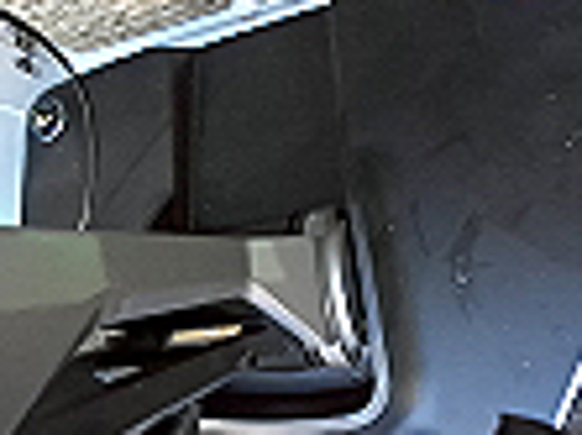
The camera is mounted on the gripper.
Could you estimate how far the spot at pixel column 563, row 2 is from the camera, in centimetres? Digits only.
38.2

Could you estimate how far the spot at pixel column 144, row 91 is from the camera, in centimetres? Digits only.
52.2

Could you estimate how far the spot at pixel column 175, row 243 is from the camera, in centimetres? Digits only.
18.9

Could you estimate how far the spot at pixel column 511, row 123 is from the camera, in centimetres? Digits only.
38.1

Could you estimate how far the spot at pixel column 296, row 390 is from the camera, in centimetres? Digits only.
43.4

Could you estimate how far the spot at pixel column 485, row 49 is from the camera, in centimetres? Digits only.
39.8

